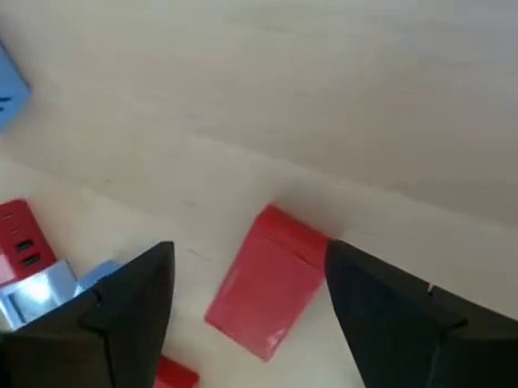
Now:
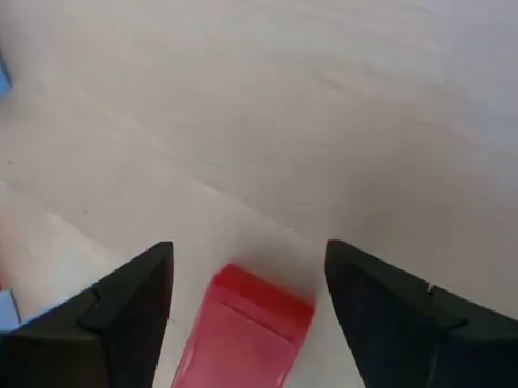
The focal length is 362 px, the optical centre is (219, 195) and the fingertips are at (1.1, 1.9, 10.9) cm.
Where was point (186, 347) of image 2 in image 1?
[226, 277]
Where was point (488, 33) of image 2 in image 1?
out of view
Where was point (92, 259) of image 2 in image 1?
[130, 222]
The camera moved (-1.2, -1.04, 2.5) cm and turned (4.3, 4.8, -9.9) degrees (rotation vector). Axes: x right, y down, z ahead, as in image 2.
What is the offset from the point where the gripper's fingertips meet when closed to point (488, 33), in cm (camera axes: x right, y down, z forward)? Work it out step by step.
In image 1: out of view, so can't triangulate
Depth by eye ≈ 9.3 cm
Right of the camera = (x − centre x) × depth / focal length = (488 − 219) × 9.3 / 362 = 6.9 cm
Down from the camera = (y − centre y) × depth / focal length = (33 − 195) × 9.3 / 362 = -4.2 cm
From the fingertips = (right, down, depth) − fingertips = (6.9, -4.2, 9.3) − (1.1, 1.9, 10.9) = (5.8, -6.1, -1.6) cm
If I closed now, would that point be between the fingertips? no
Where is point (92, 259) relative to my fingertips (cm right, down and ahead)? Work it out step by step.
In image 1: (130, 222)
Lens distortion: small
Without the rotation = (130, 222) rotated by (-4.3, -4.8, 9.9) degrees = (91, 231)
Disparity in y = 231 − 259 = -28 px
Pixels from centre = 231 − 195 = 36 px
Depth = (focal length × move down − pixels from centre × move ahead) / disparity = (362 × (-1.04) − 36 × 2.5) / (-28) = (-376.48 − 90) / (-28) = -466.48 / (-28) = 16.7 cm
Right of the camera = (x − centre x) × depth / focal length = (92 − 219) × 16.7 / 362 = -5.9 cm
Down from the camera = (y − centre y) × depth / focal length = (259 − 195) × 16.7 / 362 = 3.0 cm
From the fingertips = (right, down, depth) − fingertips = (-5.9, 3.0, 16.7) − (1.1, 1.9, 10.9) = (-7.0, 1.1, 5.8) cm
If I closed now, would that point be between the fingertips? no
